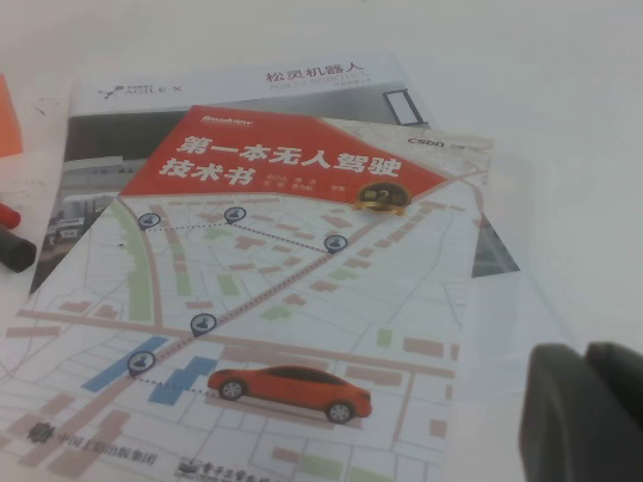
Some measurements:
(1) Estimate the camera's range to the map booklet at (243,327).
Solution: 28 cm
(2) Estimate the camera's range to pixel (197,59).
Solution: 51 cm
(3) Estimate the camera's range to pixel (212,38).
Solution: 54 cm
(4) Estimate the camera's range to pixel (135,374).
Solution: 26 cm
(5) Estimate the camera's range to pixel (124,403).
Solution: 25 cm
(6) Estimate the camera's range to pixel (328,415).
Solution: 25 cm
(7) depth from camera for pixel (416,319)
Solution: 28 cm
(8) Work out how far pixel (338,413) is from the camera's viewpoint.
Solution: 25 cm
